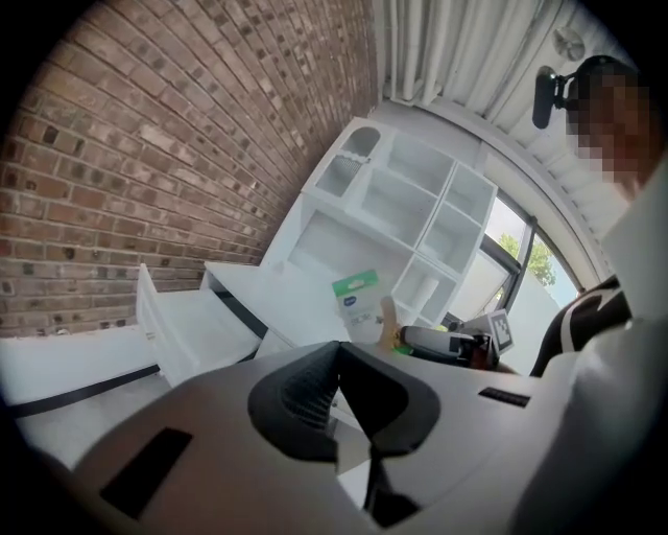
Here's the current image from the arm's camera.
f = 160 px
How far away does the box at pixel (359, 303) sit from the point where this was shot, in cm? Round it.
20

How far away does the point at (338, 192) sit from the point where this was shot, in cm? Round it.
82

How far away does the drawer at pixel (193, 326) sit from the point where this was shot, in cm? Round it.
45

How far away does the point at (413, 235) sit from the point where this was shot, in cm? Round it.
95

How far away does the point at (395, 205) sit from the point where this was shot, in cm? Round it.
98

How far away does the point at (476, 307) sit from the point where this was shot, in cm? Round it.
127

